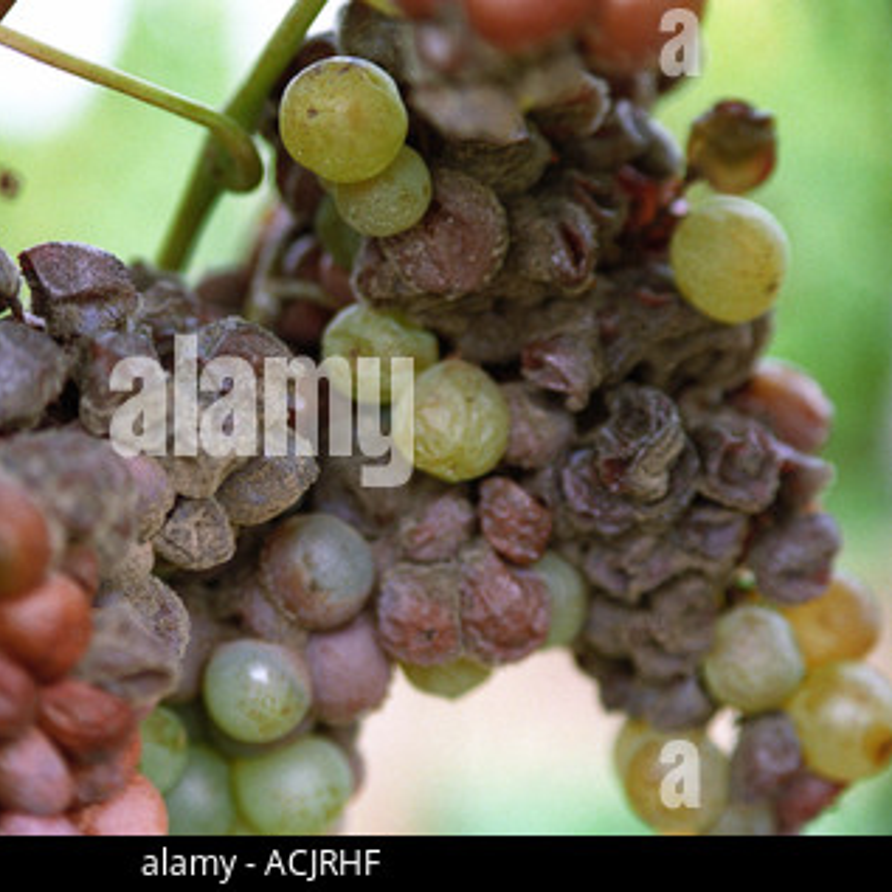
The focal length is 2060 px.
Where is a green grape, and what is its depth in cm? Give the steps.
Position in the image: (341, 119)
Endpoints: (282, 97), (403, 139)
Apparent span = √((403 - 282)² + (139 - 97)²) = 128 px
Real span ≈ 1.4 cm
Distance from the camera = focal length · real span / apparent span = 2060 · 1.4 / 128 = 22.5 cm
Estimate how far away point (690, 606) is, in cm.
25.7
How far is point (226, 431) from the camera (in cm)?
22.0
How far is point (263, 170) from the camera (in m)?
0.253
